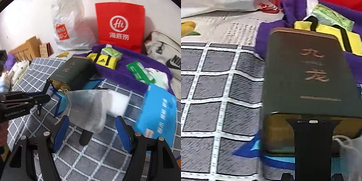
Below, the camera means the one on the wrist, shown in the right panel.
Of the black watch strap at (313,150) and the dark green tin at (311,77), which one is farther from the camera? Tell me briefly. Probably the dark green tin.
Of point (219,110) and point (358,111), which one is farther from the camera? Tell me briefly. Probably point (219,110).
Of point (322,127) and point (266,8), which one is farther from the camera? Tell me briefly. Probably point (266,8).
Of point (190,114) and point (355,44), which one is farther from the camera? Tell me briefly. Probably point (355,44).
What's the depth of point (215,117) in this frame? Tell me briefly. Estimated at 7.5in.
